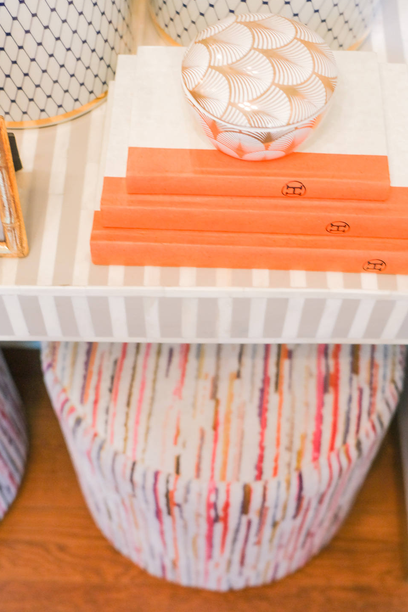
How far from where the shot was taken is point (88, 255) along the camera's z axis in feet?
2.15

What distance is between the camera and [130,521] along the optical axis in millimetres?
1050

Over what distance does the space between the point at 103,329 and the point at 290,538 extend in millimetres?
541

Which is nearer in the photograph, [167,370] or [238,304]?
[238,304]

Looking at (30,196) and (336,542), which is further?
(336,542)

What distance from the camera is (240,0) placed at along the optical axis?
67cm

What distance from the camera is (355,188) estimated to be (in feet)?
1.99

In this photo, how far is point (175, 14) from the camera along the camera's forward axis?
2.33 feet

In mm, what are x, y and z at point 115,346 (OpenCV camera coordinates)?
(-130, 59, 959)

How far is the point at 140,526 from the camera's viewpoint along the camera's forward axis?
1040 millimetres

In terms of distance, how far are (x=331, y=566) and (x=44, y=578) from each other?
0.53 meters

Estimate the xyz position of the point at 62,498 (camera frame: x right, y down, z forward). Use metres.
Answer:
(-0.28, 0.38, 1.28)

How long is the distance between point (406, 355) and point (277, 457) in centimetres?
57

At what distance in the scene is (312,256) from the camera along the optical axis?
637 millimetres

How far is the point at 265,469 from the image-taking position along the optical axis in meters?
0.88

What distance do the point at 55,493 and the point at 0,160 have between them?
87 cm

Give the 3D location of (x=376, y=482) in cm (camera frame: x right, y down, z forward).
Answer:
(34, 35, 131)

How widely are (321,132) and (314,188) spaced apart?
0.06 meters

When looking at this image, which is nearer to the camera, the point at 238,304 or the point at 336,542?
the point at 238,304

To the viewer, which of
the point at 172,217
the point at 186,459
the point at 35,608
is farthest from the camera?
the point at 35,608

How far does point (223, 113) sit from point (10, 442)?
84cm

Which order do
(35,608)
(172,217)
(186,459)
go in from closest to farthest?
(172,217) → (186,459) → (35,608)

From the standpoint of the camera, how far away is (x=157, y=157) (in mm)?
613
